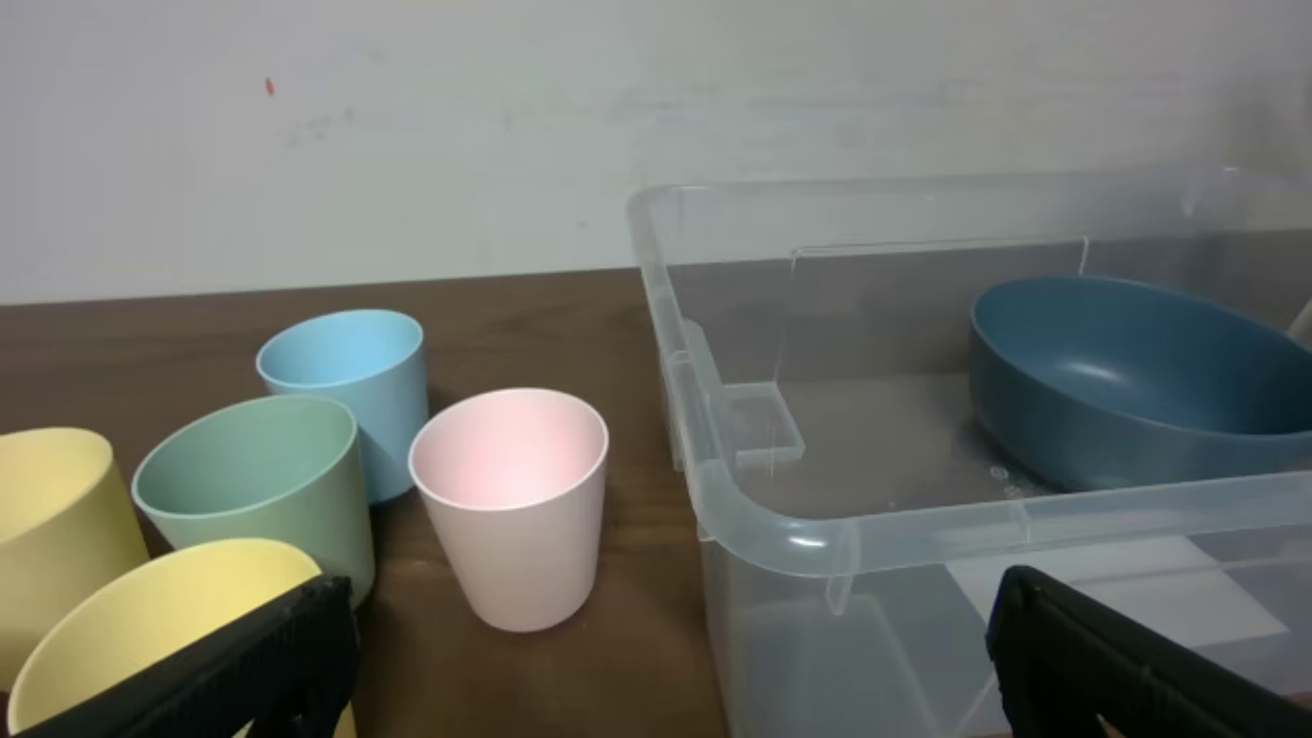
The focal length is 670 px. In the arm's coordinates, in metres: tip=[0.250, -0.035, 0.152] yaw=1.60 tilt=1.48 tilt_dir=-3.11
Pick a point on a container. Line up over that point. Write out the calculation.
Container: at (835, 529)
Going straight down, the gripper lands: below the picture
Gap right in the picture ≈ 0.040 m
Gap up in the picture ≈ 0.046 m
Picture right, in the arm's axes = (cos(yaw), sin(yaw)) = (cos(1.60), sin(1.60)) = (-0.029, 1.000)
Picture up, in the arm's axes = (-sin(yaw), cos(yaw)) = (-1.000, -0.029)
Move = gap right × picture right + gap up × picture up = 0.040 × (-0.029, 1.000) + 0.046 × (-1.000, -0.029) = (-0.047, 0.039) m
Goal = tip + move = (0.250, -0.035) + (-0.047, 0.039) = (0.203, 0.004) m
Length of the move = √((-0.047)² + 0.039²) = 0.061 m
Already lined up (within 0.02 m)? 0.061 ≥ 0.02, so no
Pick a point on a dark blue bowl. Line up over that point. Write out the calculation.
Dark blue bowl: at (1140, 388)
Going straight down, the gripper lands: below the picture
Gap right in the picture ≈ 0.285 m
Gap up in the picture ≈ 0.266 m
Picture right, in the arm's axes = (cos(yaw), sin(yaw)) = (cos(1.60), sin(1.60)) = (-0.029, 1.000)
Picture up, in the arm's axes = (-sin(yaw), cos(yaw)) = (-1.000, -0.029)
Move = gap right × picture right + gap up × picture up = 0.285 × (-0.029, 1.000) + 0.266 × (-1.000, -0.029) = (-0.274, 0.277) m
Goal = tip + move = (0.250, -0.035) + (-0.274, 0.277) = (-0.024, 0.242) m
Length of the move = √((-0.274)² + 0.277²) = 0.390 m
Already lined up (within 0.02 m)? 0.390 ≥ 0.02, so no
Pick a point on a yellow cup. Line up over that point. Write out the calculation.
Yellow cup: at (70, 534)
Going straight down, the gripper lands: below the picture
Gap right in the picture ≈ -0.209 m
Gap up in the picture ≈ 0.105 m
Picture right, in the arm's axes = (cos(yaw), sin(yaw)) = (cos(1.60), sin(1.60)) = (-0.029, 1.000)
Picture up, in the arm's axes = (-sin(yaw), cos(yaw)) = (-1.000, -0.029)
Move = gap right × picture right + gap up × picture up = -0.209 × (-0.029, 1.000) + 0.105 × (-1.000, -0.029) = (-0.099, -0.212) m
Goal = tip + move = (0.250, -0.035) + (-0.099, -0.212) = (0.151, -0.247) m
Length of the move = √((-0.099)² + (-0.212)²) = 0.234 m
Already lined up (within 0.02 m)? 0.234 ≥ 0.02, so no
